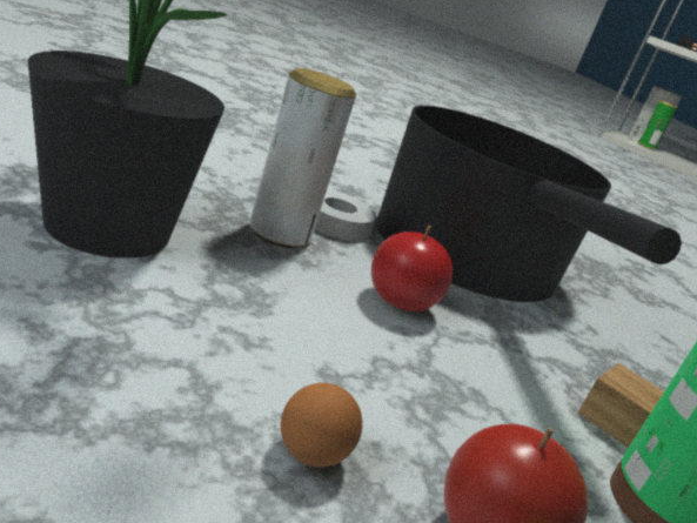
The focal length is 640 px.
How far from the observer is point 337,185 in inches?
27.58

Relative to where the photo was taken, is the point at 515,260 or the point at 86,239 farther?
the point at 515,260

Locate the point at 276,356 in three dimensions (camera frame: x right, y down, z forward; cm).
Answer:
(-4.3, 5.7, 38.3)

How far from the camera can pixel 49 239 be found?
0.425m

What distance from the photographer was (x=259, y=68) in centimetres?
112.5

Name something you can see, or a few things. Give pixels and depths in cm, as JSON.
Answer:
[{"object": "can", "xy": [301, 156], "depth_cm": 48.2}, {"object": "ball", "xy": [321, 424], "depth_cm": 29.1}]

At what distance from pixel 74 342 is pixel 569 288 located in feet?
1.553

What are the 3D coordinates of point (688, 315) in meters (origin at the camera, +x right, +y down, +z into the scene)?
(0.373, 0.059, 0.677)

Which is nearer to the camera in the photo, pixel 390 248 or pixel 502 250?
pixel 390 248

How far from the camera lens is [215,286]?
434 mm

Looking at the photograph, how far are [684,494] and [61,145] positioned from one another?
1.305 ft

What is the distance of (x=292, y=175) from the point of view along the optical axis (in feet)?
1.604

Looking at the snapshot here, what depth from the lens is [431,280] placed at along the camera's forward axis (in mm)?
454

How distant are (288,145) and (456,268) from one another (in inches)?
7.14

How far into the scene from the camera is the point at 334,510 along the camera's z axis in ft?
0.953

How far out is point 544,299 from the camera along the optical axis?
0.589 meters

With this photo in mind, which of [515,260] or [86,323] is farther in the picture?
[515,260]

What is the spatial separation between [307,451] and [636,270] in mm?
607
